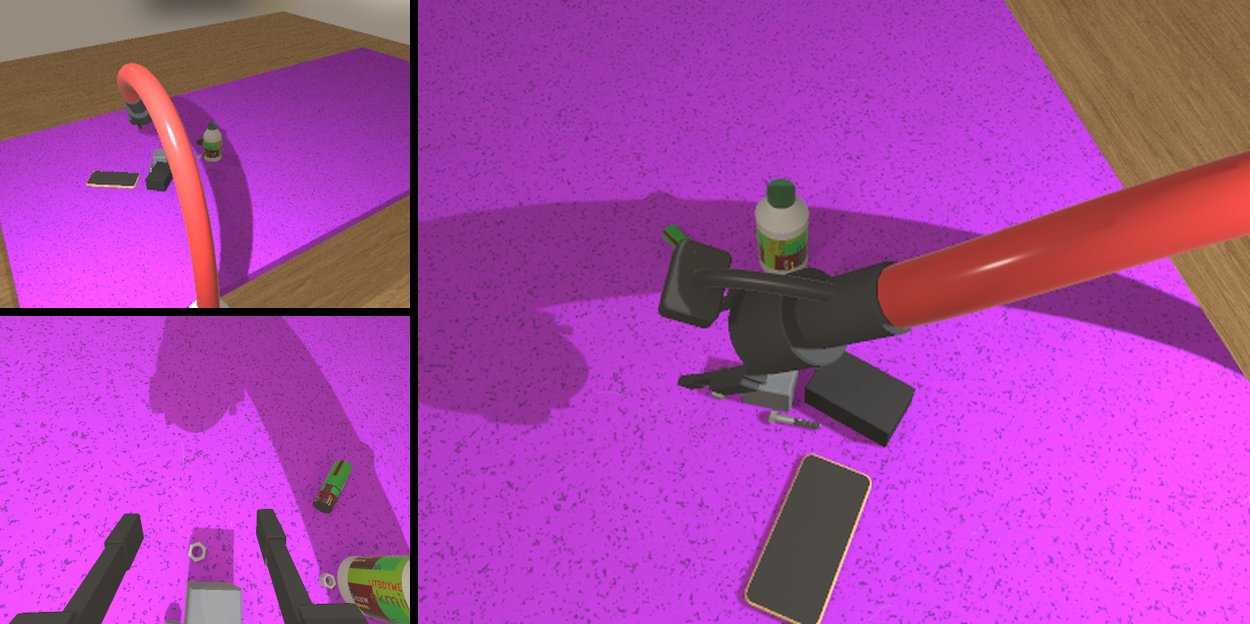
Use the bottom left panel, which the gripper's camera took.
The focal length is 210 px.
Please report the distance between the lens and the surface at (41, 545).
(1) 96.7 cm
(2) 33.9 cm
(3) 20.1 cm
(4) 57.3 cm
3
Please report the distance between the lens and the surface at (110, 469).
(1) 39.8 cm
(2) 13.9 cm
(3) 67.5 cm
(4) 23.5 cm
4
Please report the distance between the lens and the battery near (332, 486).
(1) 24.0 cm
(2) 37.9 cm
1
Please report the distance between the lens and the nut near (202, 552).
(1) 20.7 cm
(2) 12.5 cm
1
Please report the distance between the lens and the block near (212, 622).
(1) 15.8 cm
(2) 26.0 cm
1
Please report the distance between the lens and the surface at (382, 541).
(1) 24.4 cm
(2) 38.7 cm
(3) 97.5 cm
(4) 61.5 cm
1
